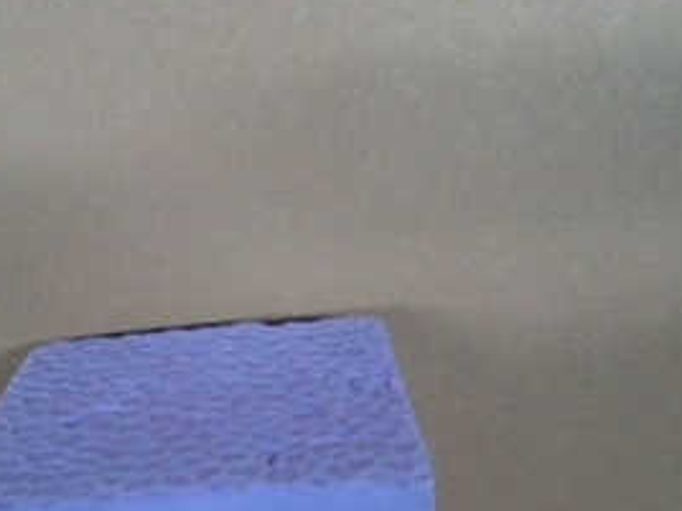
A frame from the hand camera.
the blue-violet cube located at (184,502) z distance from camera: 11.4cm
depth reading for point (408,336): 17.9cm
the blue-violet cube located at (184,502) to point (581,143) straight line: 10.0cm
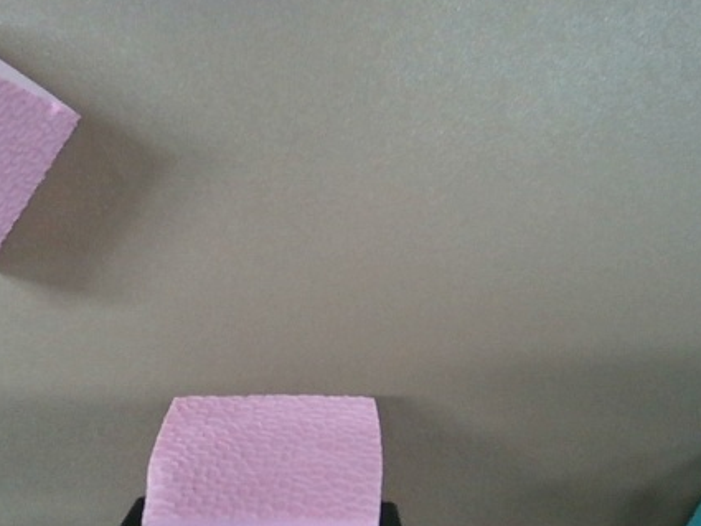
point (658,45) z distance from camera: 20.4cm
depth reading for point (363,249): 20.3cm
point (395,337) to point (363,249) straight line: 3.0cm
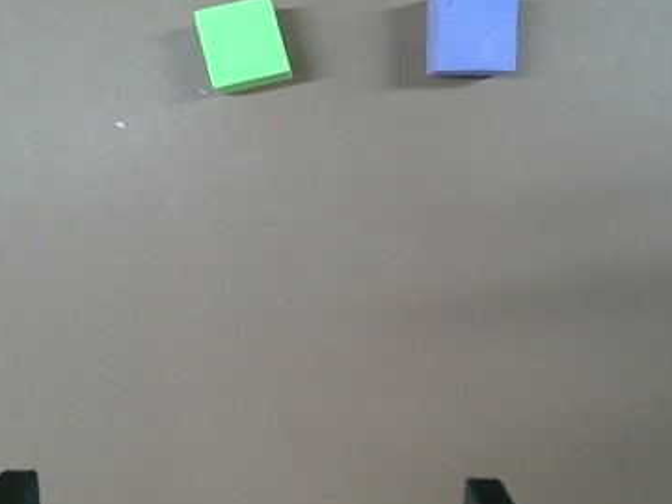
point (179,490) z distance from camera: 65.5cm
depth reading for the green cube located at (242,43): 53.9cm
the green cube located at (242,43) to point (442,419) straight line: 36.6cm
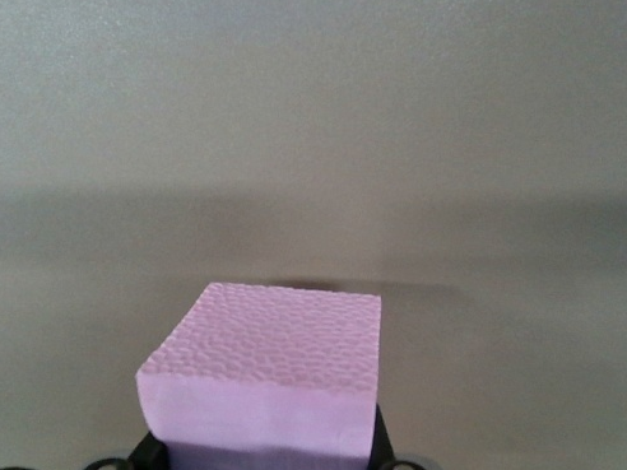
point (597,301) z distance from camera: 20.4cm
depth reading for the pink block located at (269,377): 12.2cm
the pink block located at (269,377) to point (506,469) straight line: 16.3cm
